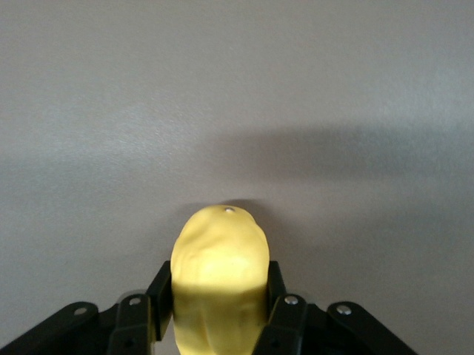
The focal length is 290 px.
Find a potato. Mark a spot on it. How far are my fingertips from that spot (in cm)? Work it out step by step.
Where the fingertips would meet: pixel (221, 289), depth ≈ 16.4 cm
Potato: pixel (220, 248), depth ≈ 13.5 cm
Forward = object depth - fingertip depth = 13.5 - 16.4 = -2.9 cm
Right of the fingertips ≈ 0.1 cm
Down from the fingertips ≈ -3.0 cm
Distance = √(forward² + right² + down²) = √((-2.9)² + 0.1² + (-3.0)²) = 4.2 cm
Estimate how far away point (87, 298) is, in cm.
18.4
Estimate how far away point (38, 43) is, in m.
0.171
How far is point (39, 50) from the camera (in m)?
0.172
